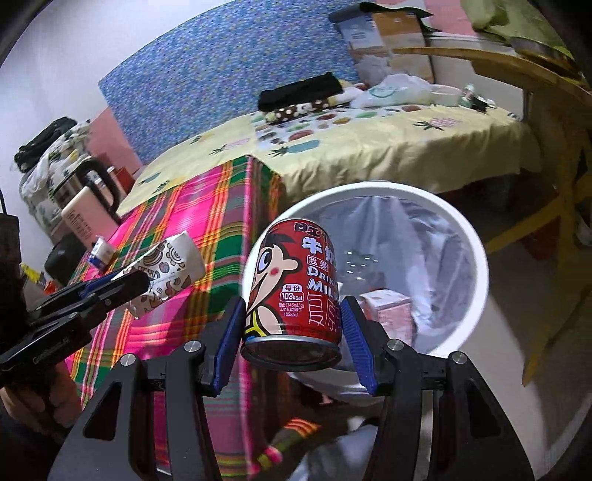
State how much farther from the camera the point at (294, 167) is than the point at (184, 414).
~52.1 cm.
How far into the scene is the point at (116, 159), counting from the camera?
~124.9 cm.
Range to the point at (357, 337)?
~8.8 cm.
Which is further off, the point at (478, 249) or the point at (179, 156)?
The point at (179, 156).
